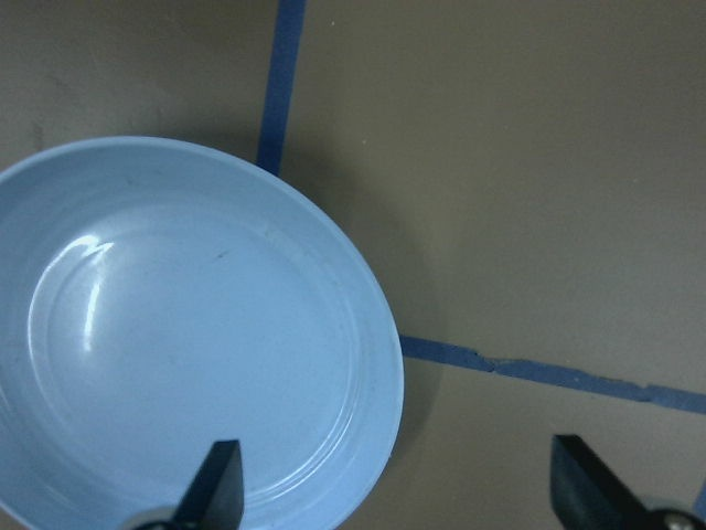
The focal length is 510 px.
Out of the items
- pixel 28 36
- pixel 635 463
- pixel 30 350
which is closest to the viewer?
pixel 28 36

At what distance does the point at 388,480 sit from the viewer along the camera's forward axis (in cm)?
25.0

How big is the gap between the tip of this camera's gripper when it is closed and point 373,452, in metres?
0.065

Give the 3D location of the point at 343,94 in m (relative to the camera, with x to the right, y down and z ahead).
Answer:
(-0.005, -0.067, 0.200)

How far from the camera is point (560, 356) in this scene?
0.231 m

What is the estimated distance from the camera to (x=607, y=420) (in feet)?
0.786

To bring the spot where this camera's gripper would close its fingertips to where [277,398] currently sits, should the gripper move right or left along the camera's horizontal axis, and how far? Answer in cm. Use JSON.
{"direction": "left", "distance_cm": 4.7}

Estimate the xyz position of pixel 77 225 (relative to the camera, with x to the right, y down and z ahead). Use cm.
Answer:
(-11.2, -1.6, 20.8)

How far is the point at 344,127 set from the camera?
0.668 ft

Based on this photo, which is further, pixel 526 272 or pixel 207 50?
pixel 526 272

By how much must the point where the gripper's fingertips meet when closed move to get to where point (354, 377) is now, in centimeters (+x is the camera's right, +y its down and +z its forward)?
(-1.2, -1.0, 6.0)

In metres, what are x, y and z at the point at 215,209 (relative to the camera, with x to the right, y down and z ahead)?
(-0.056, -0.022, 0.206)

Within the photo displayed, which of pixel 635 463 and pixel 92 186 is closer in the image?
pixel 92 186

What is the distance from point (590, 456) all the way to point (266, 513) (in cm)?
16.5

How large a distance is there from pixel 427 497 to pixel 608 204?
0.527 ft

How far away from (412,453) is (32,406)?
17.6 cm

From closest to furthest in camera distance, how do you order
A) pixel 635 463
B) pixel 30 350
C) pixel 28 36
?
pixel 28 36
pixel 30 350
pixel 635 463

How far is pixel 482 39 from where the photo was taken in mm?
195

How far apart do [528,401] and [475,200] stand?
0.322 ft

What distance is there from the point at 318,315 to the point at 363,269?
0.038m

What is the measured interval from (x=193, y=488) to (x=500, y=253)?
0.151 metres

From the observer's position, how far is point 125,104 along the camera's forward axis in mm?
203

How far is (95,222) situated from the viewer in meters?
0.208

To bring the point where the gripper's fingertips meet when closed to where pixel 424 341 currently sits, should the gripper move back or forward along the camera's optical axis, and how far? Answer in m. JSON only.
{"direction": "forward", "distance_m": 0.069}

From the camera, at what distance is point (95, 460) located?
0.792 feet

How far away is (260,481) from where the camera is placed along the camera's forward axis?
24.2 centimetres

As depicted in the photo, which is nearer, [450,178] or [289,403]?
[450,178]
